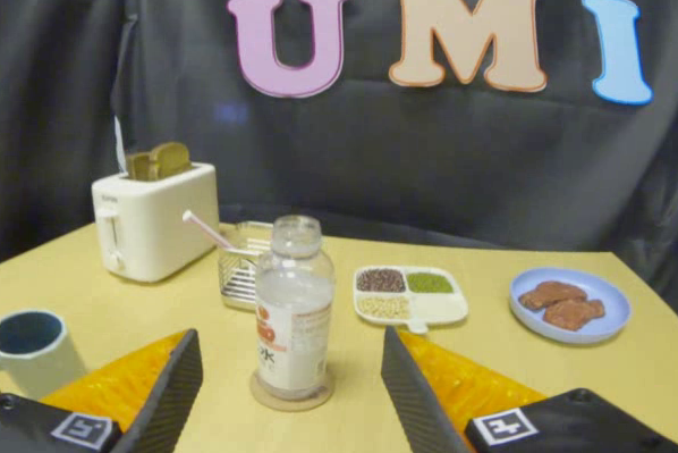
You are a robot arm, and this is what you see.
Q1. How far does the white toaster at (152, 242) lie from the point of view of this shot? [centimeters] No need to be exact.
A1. Roughly 50 cm.

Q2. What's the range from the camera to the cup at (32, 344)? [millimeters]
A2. 235 mm, roughly.

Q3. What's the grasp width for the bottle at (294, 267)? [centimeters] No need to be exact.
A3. Around 5 cm, I'd say.

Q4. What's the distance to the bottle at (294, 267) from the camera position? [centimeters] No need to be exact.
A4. The depth is 25 cm.

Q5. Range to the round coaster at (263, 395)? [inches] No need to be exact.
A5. The round coaster at (263, 395) sits about 12 in away.

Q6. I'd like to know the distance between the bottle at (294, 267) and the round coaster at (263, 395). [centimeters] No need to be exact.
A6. My estimate is 17 cm.

